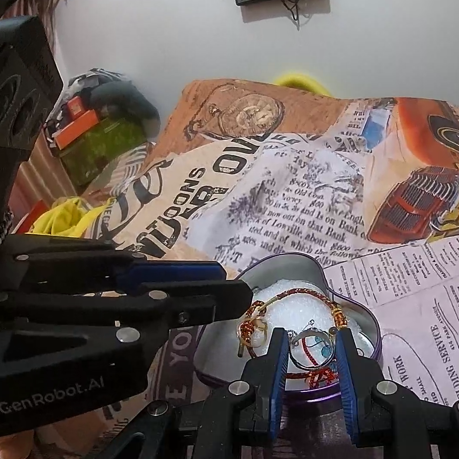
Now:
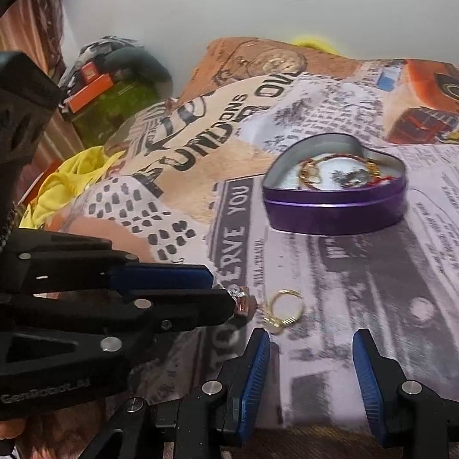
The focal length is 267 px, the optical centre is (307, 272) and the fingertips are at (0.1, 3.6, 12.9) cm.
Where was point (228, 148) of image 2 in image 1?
[176, 255]
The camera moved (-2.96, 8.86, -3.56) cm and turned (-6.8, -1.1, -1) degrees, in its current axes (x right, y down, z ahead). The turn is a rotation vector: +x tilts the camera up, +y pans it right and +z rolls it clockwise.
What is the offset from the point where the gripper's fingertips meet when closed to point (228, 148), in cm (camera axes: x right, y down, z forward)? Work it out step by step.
Match in image 1: (176, 255)
Lens distortion: too large to triangulate
Estimated depth: about 25.2 cm
Right of the camera: about -8.3 cm
Down from the camera: about -13.1 cm
Offset = (right, down, depth) - fingertips = (-8.3, -13.1, 25.2) - (0.1, 3.6, 12.9) = (-8.4, -16.7, 12.3) cm
Between the fingers? no
